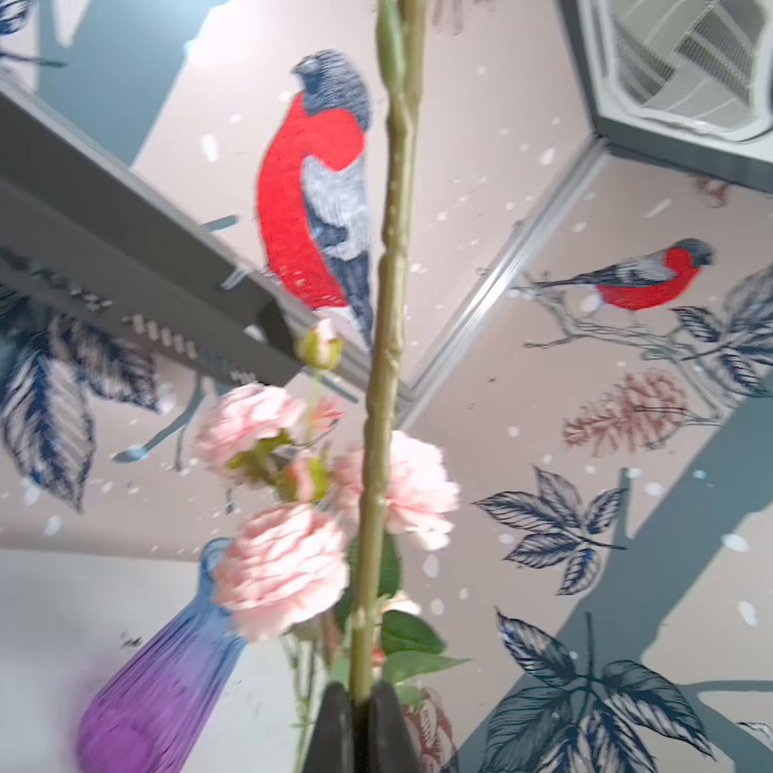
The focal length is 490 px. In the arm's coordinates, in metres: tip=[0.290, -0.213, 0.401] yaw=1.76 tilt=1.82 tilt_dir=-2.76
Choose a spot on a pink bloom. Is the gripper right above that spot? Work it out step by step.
Pink bloom: at (282, 570)
Going straight down, the gripper lands: below the image
Error right in the image: about -0.004 m
Error up in the image: about 0.139 m
Image right, in the arm's axes = (cos(yaw), sin(yaw)) = (cos(1.76), sin(1.76)) = (-0.188, 0.982)
Image up, in the arm's axes = (-sin(yaw), cos(yaw)) = (-0.982, -0.188)
Move = error right * image right + error up * image up = -0.004 * (-0.188, 0.982) + 0.139 * (-0.982, -0.188) = (-0.136, -0.030) m
New position = tip + move = (0.290, -0.213) + (-0.136, -0.030) = (0.154, -0.243) m
Distance to move = sqrt((-0.136)^2 + (-0.030)^2) = 0.139 m
Lined up (within 0.02 m)? 0.139 >= 0.02, so no
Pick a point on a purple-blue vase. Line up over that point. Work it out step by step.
Purple-blue vase: at (147, 715)
Going straight down, the gripper lands: below the image
Error right in the image: about -0.001 m
Error up in the image: about 0.311 m
Image right, in the arm's axes = (cos(yaw), sin(yaw)) = (cos(1.76), sin(1.76)) = (-0.188, 0.982)
Image up, in the arm's axes = (-sin(yaw), cos(yaw)) = (-0.982, -0.188)
Move = error right * image right + error up * image up = -0.001 * (-0.188, 0.982) + 0.311 * (-0.982, -0.188) = (-0.305, -0.059) m
New position = tip + move = (0.290, -0.213) + (-0.305, -0.059) = (-0.015, -0.272) m
Distance to move = sqrt((-0.305)^2 + (-0.059)^2) = 0.311 m
Lined up to begin with (within 0.02 m)? 0.311 >= 0.02, so no
